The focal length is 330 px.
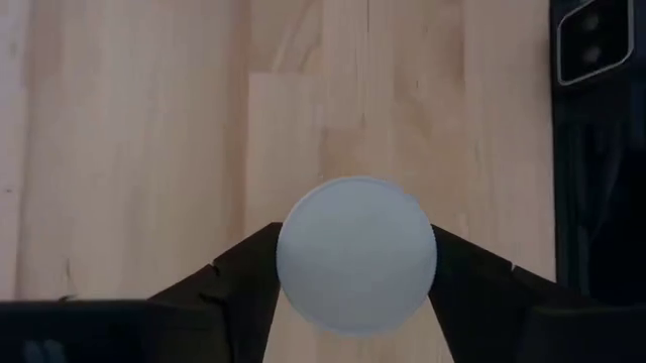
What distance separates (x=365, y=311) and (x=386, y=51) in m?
0.17

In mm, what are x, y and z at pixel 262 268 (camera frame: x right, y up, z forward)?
(-16, -21, 83)

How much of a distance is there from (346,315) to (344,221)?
2.6cm

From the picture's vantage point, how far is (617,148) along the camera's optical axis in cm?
19.2

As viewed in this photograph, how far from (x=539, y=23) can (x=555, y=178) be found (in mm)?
104

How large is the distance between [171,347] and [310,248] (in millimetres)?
51

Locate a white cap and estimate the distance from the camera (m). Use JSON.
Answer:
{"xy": [355, 255], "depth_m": 0.089}

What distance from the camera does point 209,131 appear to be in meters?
0.20

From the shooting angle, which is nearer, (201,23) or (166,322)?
(166,322)

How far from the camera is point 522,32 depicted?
0.703ft

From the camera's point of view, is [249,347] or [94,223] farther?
[94,223]

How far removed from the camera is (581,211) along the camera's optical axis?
0.677ft

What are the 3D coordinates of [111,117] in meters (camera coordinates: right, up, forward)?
(-0.134, 0.043, 0.204)

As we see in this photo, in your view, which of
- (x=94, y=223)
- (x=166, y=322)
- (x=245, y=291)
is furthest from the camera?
(x=94, y=223)

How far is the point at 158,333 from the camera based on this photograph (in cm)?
4.0

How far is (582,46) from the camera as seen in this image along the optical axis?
187mm

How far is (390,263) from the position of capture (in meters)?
0.09

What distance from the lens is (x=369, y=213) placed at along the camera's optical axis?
90 mm
